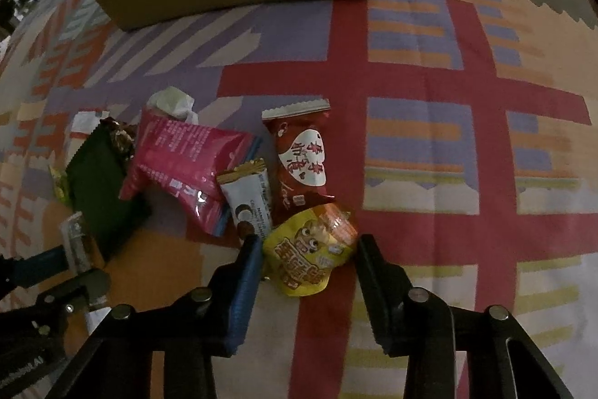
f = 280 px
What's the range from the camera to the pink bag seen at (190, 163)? 13.1 cm.
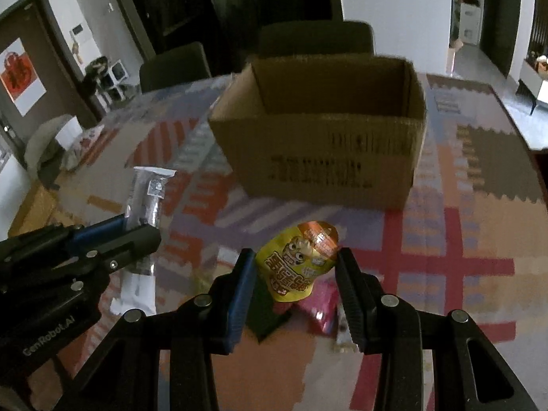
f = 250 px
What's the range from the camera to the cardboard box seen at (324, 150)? 24.9 cm.
